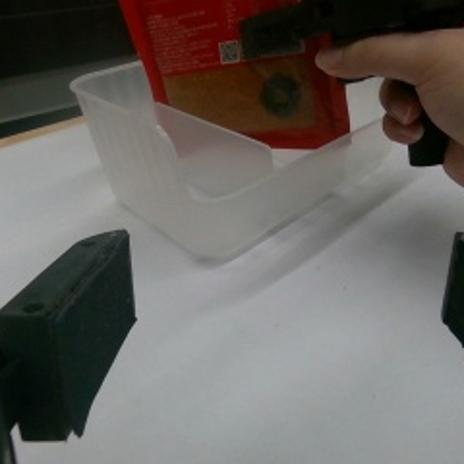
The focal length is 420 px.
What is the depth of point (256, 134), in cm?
30.5
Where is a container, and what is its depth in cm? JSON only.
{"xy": [203, 180], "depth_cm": 32.3}
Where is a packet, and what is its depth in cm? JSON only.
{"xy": [269, 97], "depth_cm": 28.8}
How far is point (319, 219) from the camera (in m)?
0.31
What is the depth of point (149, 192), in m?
0.27
